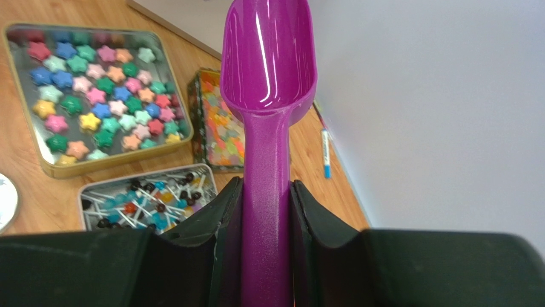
Input: For this image, is the purple scoop at (x=268, y=57) less than 6.5 cm away from the camera?
Output: Nope
Input: Can you tell me which is farther away, pixel (x=472, y=288) or pixel (x=460, y=160)?
Output: pixel (x=460, y=160)
Input: I want the depth gap: how far behind pixel (x=253, y=165) is pixel (x=409, y=146)? [cm] A rough figure will do.
Output: 46
Input: Give the depth of pixel (x=343, y=149) relative to the camera. [cm] A rough figure will do.
Output: 69
Input: At what distance from the camera does pixel (x=418, y=63) appear? [cm] A rough figure will do.
Output: 53
Input: Between the purple scoop at (x=268, y=57) and pixel (x=409, y=146), how far is it? [cm] A rough figure will do.
Output: 52
